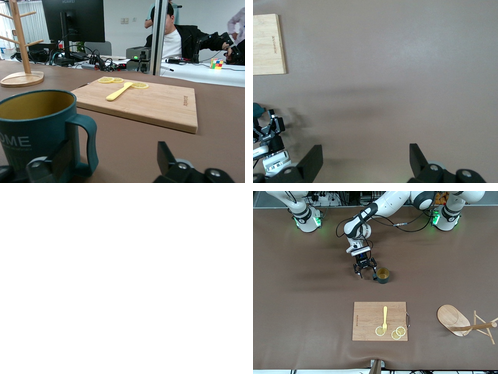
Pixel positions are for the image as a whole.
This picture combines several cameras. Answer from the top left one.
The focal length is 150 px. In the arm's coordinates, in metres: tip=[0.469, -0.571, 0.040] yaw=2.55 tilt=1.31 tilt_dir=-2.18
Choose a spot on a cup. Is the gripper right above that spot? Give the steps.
Cup: pixel (36, 126)
Where the gripper would land: (114, 180)
Offset right in the image: about -0.068 m
Offset up in the image: about -0.021 m, after correcting for the viewing angle (in raw pixels, the point is above the landing spot)
Image right, in the arm's axes = (cos(yaw), sin(yaw)) = (cos(2.55), sin(2.55)) = (-0.830, 0.558)
Image up, in the arm's axes = (-sin(yaw), cos(yaw)) = (-0.558, -0.830)
Move = offset right * image right + offset up * image up = -0.068 * (-0.830, 0.558) + (-0.021) * (-0.558, -0.830) = (0.068, -0.021) m
New position = tip + move = (0.469, -0.571) + (0.068, -0.021) = (0.537, -0.592) m
Length of the move = sqrt(0.068^2 + (-0.021)^2) = 0.071 m
Lined up (within 0.02 m)? 0.071 >= 0.02, so no
